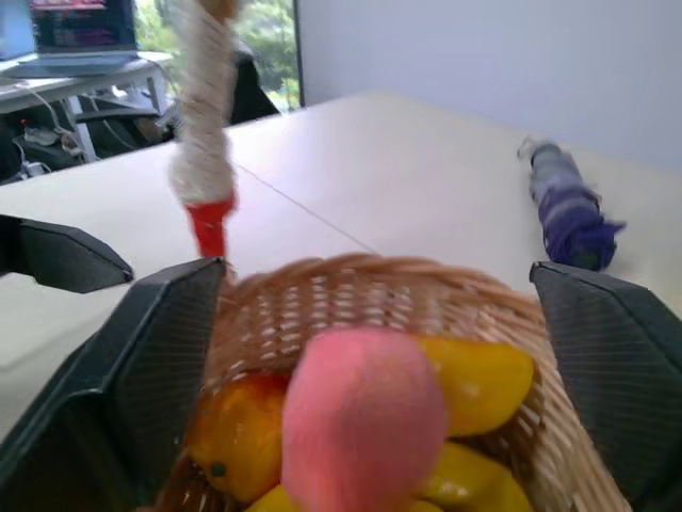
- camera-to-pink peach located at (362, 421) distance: 14.4 cm.
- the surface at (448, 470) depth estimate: 17.2 cm.
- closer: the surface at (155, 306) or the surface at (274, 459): The surface at (155, 306).
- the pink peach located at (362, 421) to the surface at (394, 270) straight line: 8.3 cm.
